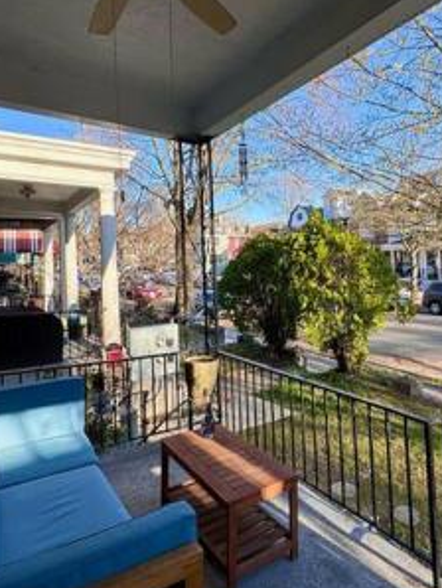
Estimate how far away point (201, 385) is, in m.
2.982
